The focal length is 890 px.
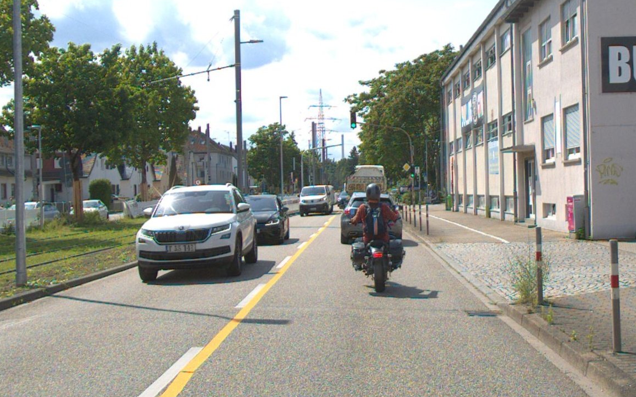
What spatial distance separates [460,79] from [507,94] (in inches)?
570

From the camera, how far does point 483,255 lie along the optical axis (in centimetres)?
2018

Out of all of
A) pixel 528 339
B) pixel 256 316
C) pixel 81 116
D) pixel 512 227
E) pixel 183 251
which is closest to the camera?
pixel 528 339

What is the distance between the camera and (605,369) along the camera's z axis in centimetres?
730

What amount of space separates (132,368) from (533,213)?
85.5 feet

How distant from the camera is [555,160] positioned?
2748 centimetres

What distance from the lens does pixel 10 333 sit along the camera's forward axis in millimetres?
10890

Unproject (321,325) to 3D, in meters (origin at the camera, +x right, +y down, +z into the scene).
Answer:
(0.05, 1.40, 10.40)

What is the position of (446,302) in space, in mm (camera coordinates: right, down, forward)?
(1838, 1413, 12649)

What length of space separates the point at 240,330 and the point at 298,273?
6633 millimetres

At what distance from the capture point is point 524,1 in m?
29.7

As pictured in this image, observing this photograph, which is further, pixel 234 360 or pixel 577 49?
pixel 577 49

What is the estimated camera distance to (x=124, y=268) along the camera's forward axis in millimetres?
19337

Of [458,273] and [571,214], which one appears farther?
[571,214]

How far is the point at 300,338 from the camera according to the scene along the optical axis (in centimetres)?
945

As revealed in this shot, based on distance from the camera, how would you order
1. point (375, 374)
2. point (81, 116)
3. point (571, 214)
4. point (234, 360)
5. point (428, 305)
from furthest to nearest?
point (81, 116) > point (571, 214) > point (428, 305) > point (234, 360) > point (375, 374)

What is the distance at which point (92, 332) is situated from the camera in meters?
10.4

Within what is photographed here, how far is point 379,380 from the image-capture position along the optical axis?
7.36 meters

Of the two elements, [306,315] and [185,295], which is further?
[185,295]

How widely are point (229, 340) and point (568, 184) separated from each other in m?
18.6

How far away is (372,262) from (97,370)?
20.9 ft

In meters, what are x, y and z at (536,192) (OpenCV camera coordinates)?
(7.61, -0.22, 30.63)

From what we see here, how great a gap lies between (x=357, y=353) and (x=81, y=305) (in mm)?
6285
